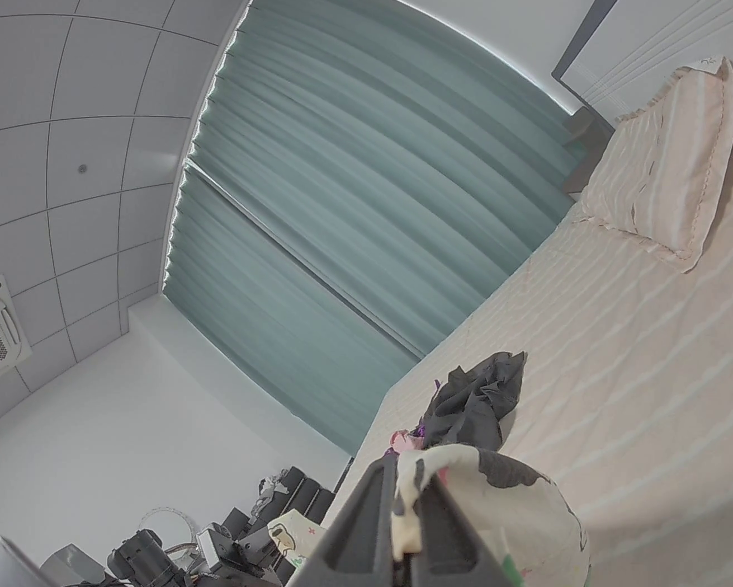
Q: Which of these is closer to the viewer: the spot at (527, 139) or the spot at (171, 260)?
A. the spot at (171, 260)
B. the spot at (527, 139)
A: B. the spot at (527, 139)
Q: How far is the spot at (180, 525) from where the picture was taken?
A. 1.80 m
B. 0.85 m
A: A. 1.80 m
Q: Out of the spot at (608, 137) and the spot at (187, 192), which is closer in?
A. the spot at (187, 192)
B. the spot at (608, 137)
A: B. the spot at (608, 137)
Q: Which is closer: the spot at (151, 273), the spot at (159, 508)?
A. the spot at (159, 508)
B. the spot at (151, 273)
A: A. the spot at (159, 508)
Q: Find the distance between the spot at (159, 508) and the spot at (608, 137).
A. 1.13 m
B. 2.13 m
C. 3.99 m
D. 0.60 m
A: C. 3.99 m
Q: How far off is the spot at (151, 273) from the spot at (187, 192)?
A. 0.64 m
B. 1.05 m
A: B. 1.05 m
